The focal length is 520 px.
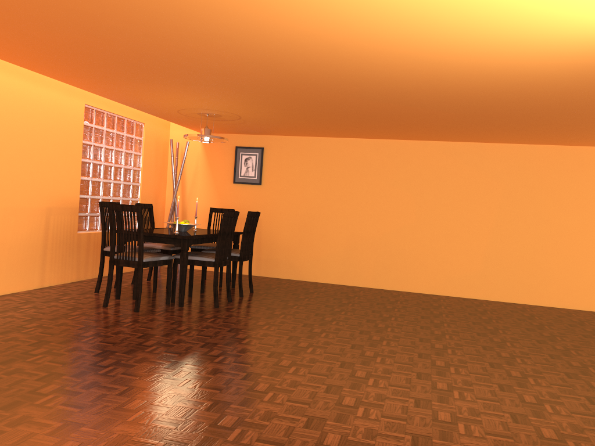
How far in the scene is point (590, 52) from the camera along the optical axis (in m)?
2.49

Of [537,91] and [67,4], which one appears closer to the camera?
[67,4]

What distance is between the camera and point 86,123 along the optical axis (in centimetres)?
500

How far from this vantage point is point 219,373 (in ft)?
8.55

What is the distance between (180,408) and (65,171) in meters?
3.33

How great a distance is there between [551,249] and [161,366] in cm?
444

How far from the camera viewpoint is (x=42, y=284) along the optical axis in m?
4.56

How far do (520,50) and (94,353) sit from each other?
271 cm

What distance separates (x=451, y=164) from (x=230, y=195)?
2.62m

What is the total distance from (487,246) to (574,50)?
3406 millimetres

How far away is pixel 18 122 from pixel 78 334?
2031 mm

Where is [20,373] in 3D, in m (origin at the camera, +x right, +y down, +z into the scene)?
(-1.30, 0.71, 2.41)

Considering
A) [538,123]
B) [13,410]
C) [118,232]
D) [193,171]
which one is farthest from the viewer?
[193,171]

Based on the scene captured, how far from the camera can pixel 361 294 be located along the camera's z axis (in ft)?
17.8

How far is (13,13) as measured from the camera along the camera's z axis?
98.8 inches

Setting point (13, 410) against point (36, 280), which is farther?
point (36, 280)

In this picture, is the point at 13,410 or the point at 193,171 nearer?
the point at 13,410

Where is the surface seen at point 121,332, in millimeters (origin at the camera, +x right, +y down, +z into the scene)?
(-1115, 693, 3259)

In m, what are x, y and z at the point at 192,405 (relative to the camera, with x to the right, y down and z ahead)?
(-0.44, 0.77, 2.18)

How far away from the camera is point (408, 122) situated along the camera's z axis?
185 inches

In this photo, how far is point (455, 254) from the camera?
225 inches

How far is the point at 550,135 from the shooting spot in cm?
488

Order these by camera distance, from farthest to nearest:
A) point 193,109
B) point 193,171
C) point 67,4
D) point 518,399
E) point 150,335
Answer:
1. point 193,171
2. point 193,109
3. point 150,335
4. point 518,399
5. point 67,4
